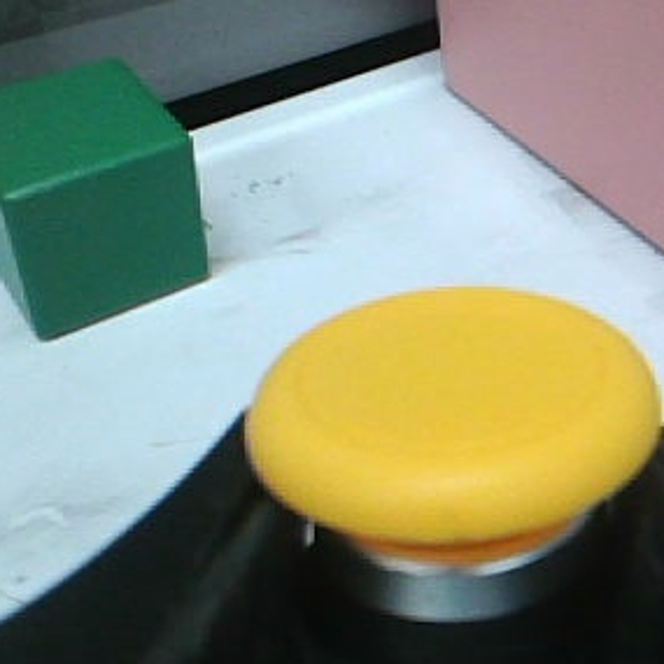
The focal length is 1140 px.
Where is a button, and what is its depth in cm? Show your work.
Location: (455, 420)
Edge pixels: (248, 424), (658, 424)
Size in pixels = 658 − 248 = 410 px
Real size ≈ 3.7 cm
Distance from the camera = focal length × real size / size in pixels = 1140 × 3.7 / 410 = 10.3 cm
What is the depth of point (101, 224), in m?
0.289
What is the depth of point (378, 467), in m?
0.094
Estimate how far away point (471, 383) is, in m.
0.105
